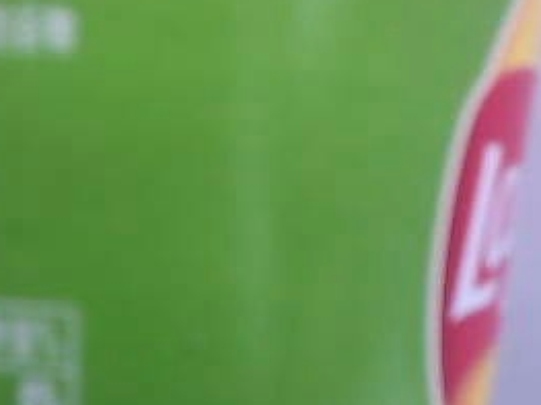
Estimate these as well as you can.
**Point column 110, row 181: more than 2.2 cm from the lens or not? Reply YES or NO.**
YES

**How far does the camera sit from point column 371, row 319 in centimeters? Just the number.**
5.9

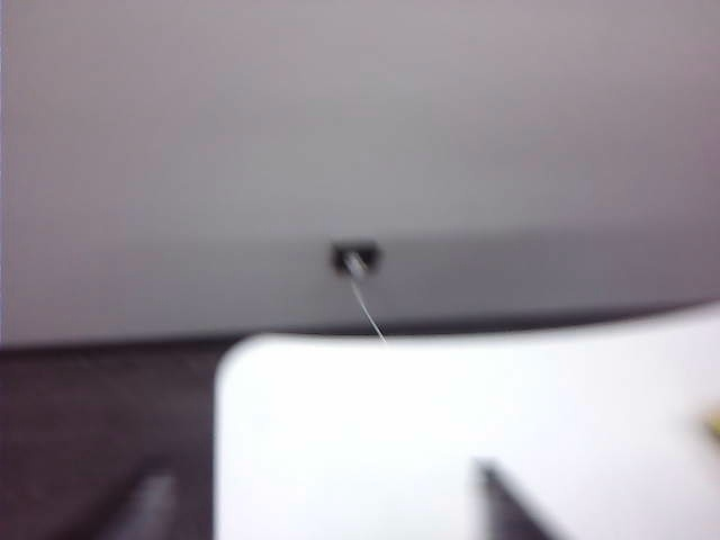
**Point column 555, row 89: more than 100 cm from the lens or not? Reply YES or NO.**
NO

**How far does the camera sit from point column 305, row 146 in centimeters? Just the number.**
71.8

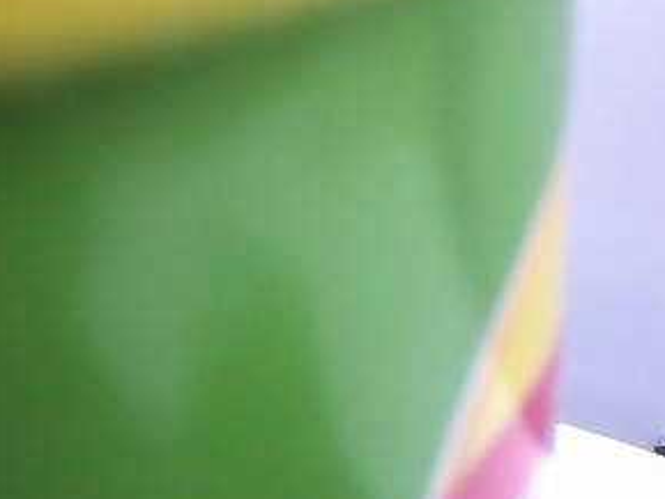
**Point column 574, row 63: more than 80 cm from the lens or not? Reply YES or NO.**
NO

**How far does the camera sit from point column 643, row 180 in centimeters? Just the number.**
63.6

